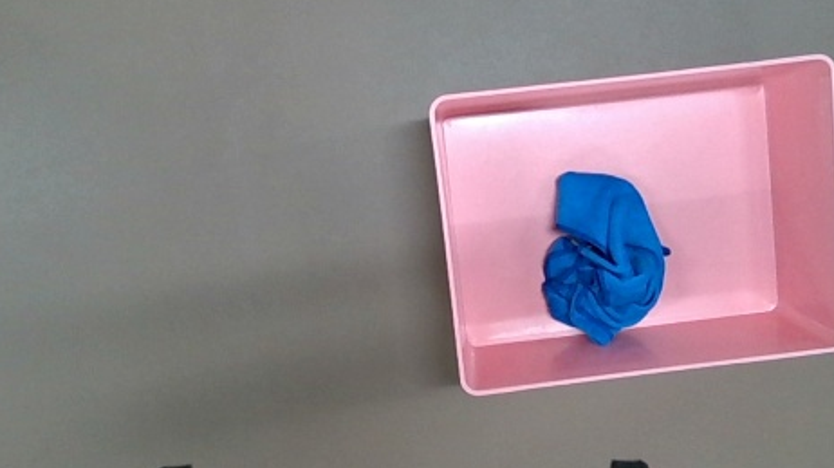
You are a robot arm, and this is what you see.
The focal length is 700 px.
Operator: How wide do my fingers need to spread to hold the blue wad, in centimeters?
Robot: Something like 10.5 cm.
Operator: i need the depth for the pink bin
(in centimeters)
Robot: It's 55.8 cm away.
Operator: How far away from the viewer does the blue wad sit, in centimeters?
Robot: It's 60.5 cm away.
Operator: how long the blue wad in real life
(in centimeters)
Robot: close to 14.7 cm
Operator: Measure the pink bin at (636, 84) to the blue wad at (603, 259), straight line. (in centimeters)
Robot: Approximately 15.1 cm.
